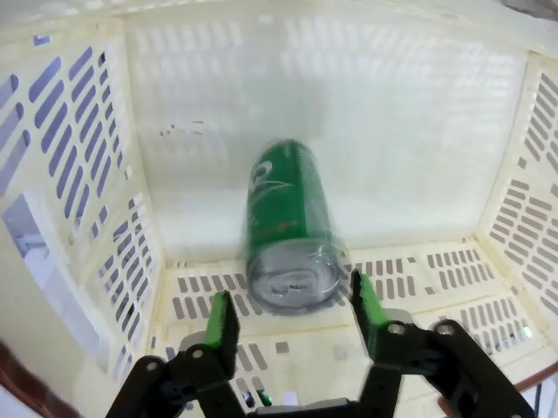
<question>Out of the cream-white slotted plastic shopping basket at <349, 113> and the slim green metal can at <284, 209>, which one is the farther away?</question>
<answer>The cream-white slotted plastic shopping basket.</answer>
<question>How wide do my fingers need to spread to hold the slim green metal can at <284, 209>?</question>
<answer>Around 4.5 centimetres across.</answer>
